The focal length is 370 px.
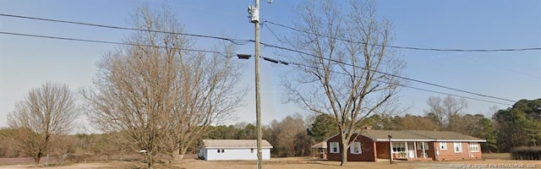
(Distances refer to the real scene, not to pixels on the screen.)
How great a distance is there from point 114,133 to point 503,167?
22.4 meters

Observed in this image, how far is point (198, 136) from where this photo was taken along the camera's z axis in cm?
2705

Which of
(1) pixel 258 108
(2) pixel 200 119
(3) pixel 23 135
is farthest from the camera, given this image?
(3) pixel 23 135

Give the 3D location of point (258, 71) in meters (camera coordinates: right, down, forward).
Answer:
(-0.39, -0.41, 11.79)

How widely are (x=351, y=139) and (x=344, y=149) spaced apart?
10.7m

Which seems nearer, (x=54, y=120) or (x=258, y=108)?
(x=258, y=108)

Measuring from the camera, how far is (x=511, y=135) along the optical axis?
55.6 m

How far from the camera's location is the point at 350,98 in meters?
28.1

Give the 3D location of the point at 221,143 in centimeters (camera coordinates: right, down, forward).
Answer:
(-744, 884, 5616)

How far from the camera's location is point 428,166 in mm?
24766

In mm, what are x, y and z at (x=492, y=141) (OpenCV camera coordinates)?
(32431, 8339, 54531)

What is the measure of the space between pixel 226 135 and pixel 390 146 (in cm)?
4700

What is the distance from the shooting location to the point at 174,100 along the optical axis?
20.2m

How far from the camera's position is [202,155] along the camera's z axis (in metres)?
57.7

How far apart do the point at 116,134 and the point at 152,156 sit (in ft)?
7.49

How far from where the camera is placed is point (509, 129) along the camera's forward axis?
184ft

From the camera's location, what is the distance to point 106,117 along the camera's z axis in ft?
65.9

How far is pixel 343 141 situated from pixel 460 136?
72.0 feet

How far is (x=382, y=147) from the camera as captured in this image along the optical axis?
38.6m

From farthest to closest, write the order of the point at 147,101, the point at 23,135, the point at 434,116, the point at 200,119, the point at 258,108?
the point at 434,116, the point at 23,135, the point at 200,119, the point at 147,101, the point at 258,108

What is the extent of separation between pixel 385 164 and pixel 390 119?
3834 millimetres

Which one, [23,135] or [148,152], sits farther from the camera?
[23,135]

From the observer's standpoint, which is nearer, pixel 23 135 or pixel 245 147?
pixel 23 135
